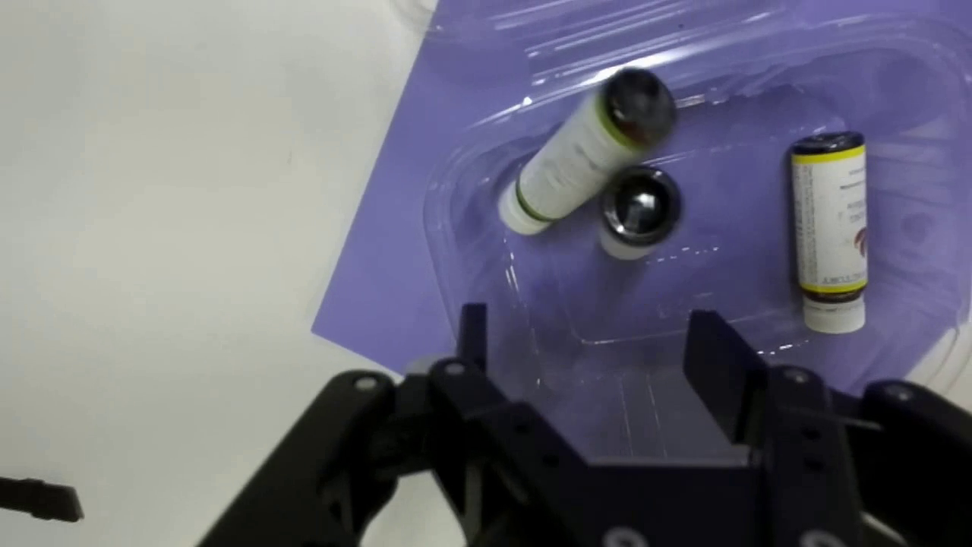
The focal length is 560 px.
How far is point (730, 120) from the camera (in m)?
0.227
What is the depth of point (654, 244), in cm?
24.1
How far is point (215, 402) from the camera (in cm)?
33.0
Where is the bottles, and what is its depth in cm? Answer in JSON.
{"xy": [831, 221], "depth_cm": 21.2}
